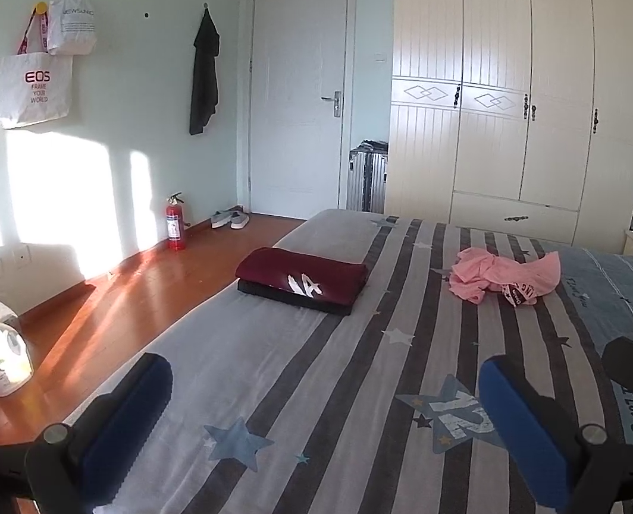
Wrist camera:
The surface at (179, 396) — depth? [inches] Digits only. 21.3
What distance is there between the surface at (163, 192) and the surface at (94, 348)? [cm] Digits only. 121.1
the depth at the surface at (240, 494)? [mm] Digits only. 385
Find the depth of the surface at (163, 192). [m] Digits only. 2.194
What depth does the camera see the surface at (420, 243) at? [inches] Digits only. 47.9
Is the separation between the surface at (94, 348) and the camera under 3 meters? yes
